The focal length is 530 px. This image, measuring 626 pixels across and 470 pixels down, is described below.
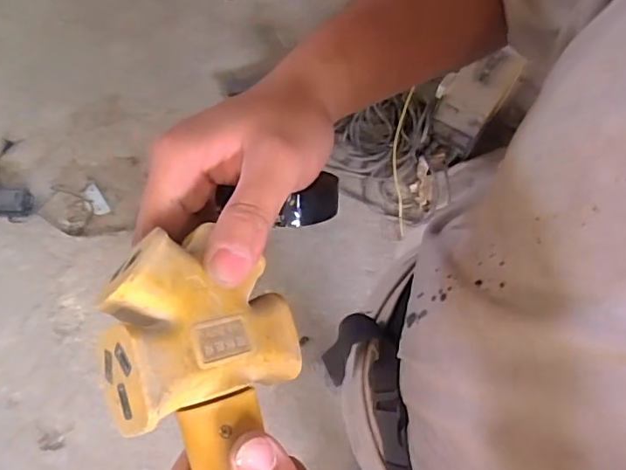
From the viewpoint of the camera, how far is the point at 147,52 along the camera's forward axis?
199.7 centimetres

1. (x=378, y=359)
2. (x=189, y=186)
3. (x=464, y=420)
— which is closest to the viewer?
(x=189, y=186)

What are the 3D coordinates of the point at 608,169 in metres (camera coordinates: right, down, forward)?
(0.130, -0.029, 0.237)

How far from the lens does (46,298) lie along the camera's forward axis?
161.2 centimetres

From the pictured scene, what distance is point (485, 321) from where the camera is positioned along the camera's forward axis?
29.8 cm

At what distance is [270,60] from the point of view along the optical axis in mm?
1993

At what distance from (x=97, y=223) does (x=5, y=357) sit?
0.479m

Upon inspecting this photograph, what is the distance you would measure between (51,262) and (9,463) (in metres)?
0.579

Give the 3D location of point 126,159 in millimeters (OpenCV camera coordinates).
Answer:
(-641, -259, 1810)

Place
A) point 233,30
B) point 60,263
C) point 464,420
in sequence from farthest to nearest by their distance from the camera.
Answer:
1. point 233,30
2. point 60,263
3. point 464,420

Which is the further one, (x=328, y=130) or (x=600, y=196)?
(x=328, y=130)

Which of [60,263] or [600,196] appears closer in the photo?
[600,196]

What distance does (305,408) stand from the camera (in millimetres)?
1507

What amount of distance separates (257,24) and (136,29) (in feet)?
1.521

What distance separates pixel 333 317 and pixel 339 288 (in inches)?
3.74

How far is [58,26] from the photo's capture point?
77.74 inches

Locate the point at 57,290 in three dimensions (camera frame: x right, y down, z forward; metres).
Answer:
(-0.789, 0.171, 1.623)

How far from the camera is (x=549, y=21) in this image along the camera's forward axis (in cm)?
36.0

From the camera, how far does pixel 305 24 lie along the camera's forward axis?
6.880 feet

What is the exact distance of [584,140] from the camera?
249 millimetres

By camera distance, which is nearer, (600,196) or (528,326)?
(600,196)

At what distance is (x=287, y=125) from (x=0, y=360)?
5.344 feet

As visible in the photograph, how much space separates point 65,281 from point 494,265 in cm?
158.8
